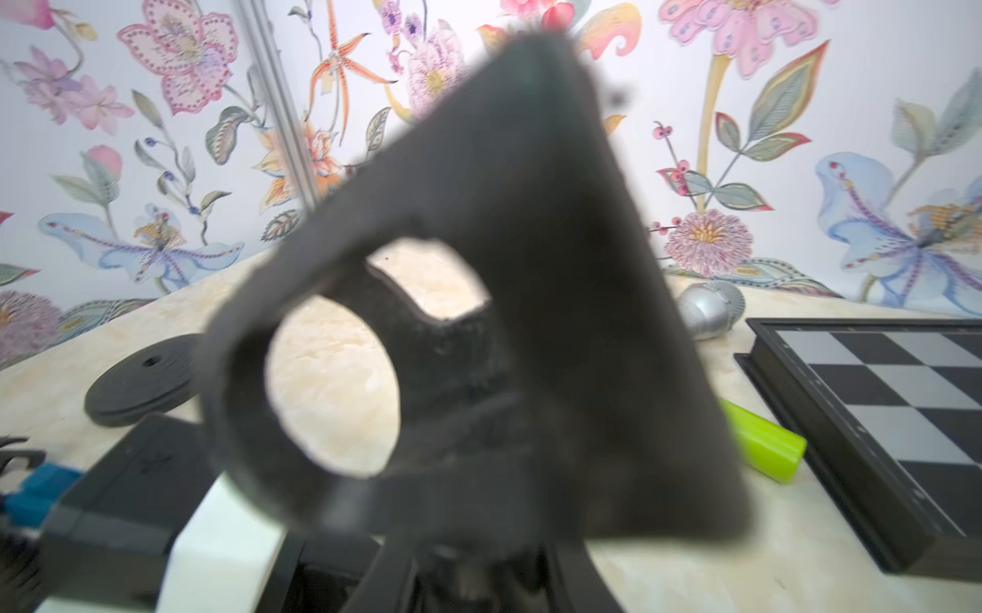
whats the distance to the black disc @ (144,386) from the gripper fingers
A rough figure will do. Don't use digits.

thirty-nine centimetres

